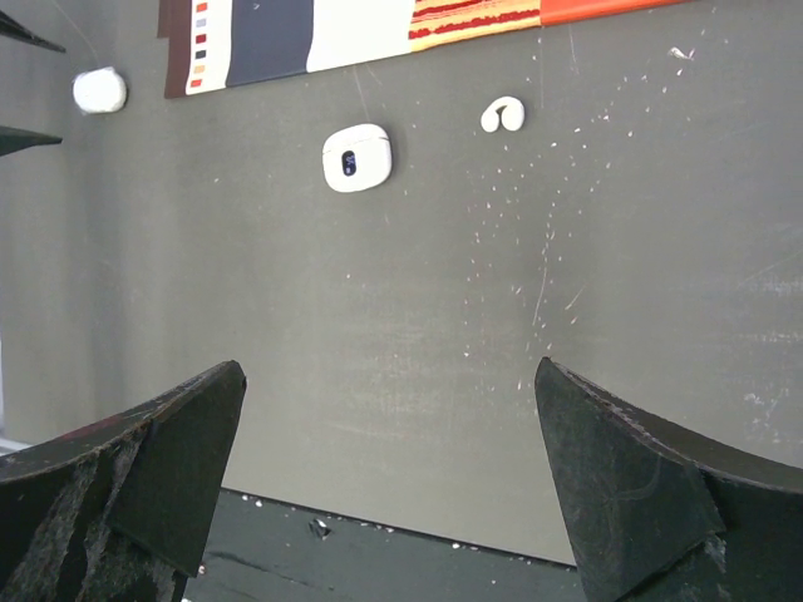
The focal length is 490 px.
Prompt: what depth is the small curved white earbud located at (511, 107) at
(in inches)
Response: Somewhere near 12.2 in.

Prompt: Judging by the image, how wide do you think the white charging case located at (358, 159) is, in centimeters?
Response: It measures about 5.3 cm.

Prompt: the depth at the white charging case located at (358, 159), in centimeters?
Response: It's roughly 34.9 cm from the lens.

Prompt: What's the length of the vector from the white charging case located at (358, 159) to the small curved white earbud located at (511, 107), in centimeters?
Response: ~11.0 cm

